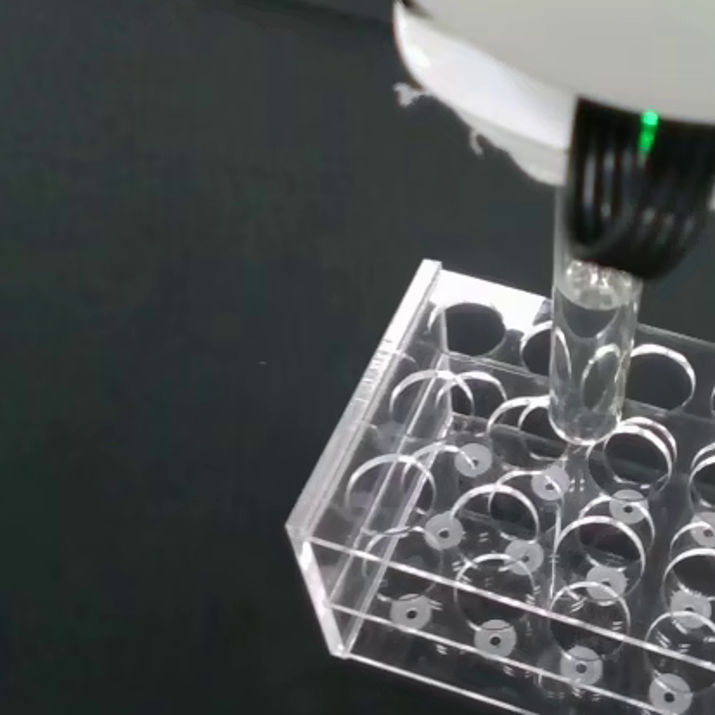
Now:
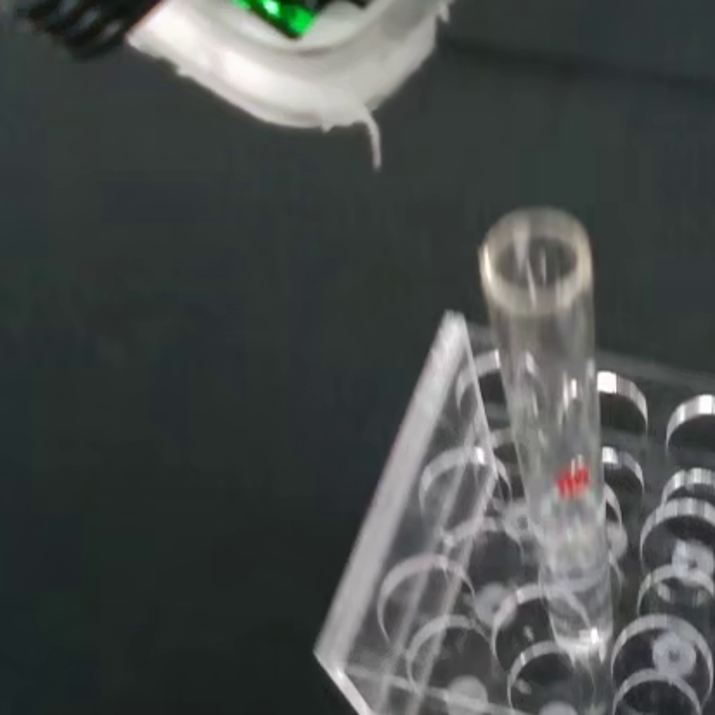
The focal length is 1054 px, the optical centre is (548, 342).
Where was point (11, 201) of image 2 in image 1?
[11, 147]
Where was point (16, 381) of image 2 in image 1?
[4, 309]
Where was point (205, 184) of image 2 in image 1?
[198, 147]
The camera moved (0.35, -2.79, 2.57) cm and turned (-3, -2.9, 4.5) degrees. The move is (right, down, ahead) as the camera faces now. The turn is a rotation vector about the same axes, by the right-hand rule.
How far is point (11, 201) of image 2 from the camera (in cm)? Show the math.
In image 1: (11, 147)
Lens distortion: small
Without the rotation = (11, 147) rotated by (3, 2.9, -4.5) degrees = (56, 135)
Parallax in y = 135 - 201 = -66 px
Pixels from centre = 135 - 342 = -207 px
Depth = (focal length · move down - pixels from centre · move ahead) / parallax = (1054 · (-2.79) - (-207) · 2.57) / (-66) = (-2940.66 - (-531.99)) / (-66) = -2408.67 / (-66) = 36.5 cm
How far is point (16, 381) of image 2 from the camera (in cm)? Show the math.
In image 1: (4, 309)
Lens distortion: small
Without the rotation = (4, 309) rotated by (3, 2.9, -4.5) degrees = (66, 295)
Parallax in y = 295 - 381 = -86 px
Pixels from centre = 295 - 342 = -47 px
Depth = (focal length · move down - pixels from centre · move ahead) / parallax = (1054 · (-2.79) - (-47) · 2.57) / (-86) = (-2940.66 - (-120.79)) / (-86) = -2819.87 / (-86) = 32.8 cm
